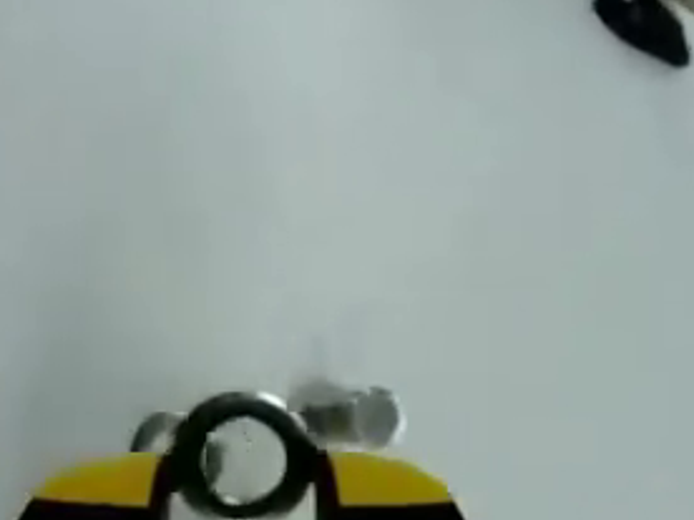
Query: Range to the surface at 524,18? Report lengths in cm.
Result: About 33.0 cm from the camera.
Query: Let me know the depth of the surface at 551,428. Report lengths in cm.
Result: The surface at 551,428 sits about 24.5 cm away.
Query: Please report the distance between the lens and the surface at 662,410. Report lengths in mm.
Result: 273 mm or so.
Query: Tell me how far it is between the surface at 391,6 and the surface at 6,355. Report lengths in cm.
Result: About 27.5 cm.
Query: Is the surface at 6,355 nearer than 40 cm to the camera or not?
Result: yes
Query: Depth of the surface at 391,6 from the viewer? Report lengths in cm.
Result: Estimated at 29.2 cm.
